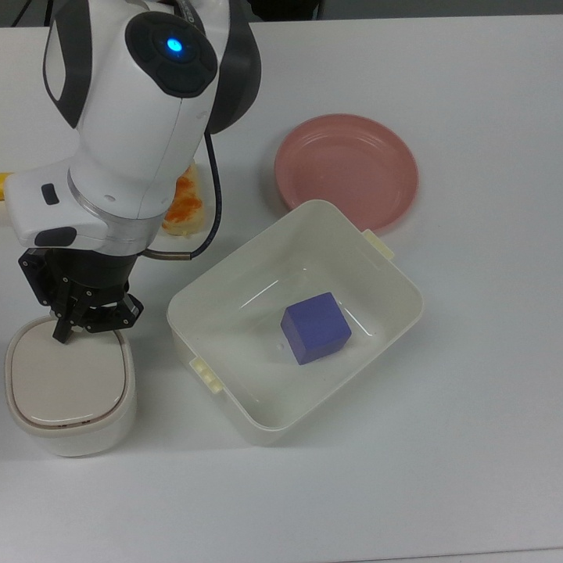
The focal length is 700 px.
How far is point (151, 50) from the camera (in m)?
0.461
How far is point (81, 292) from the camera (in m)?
0.660
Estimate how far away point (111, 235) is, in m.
0.554
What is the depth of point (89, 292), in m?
0.644
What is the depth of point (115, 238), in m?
0.556
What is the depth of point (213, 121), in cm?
60.4
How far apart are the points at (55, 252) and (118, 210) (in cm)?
10.9
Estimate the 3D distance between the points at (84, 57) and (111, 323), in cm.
26.1
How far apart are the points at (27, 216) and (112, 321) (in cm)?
16.8
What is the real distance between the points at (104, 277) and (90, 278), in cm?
1.2
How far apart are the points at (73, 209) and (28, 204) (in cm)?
3.5
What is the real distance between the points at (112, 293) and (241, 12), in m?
0.272
